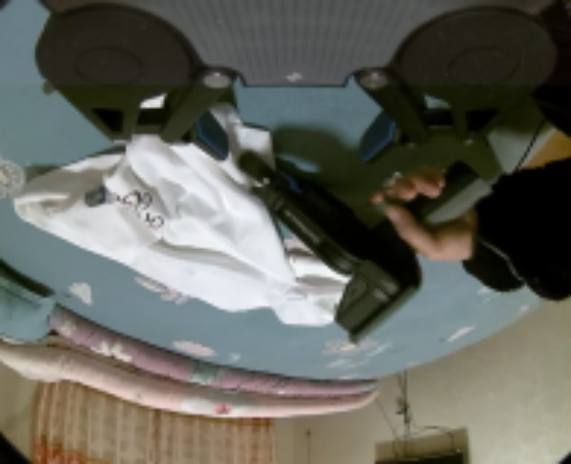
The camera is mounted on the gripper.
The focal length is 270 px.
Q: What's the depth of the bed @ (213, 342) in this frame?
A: 0.640 m.
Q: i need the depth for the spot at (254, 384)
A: 0.887 m.
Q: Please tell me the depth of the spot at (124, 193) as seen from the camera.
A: 0.211 m.
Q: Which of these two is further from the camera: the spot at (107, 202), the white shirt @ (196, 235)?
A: The white shirt @ (196, 235).
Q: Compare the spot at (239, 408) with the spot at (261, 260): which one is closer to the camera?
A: The spot at (261, 260).
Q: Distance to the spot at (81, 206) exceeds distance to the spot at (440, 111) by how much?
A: 0.138 m.
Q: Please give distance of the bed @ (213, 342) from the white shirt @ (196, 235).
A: 0.487 m.
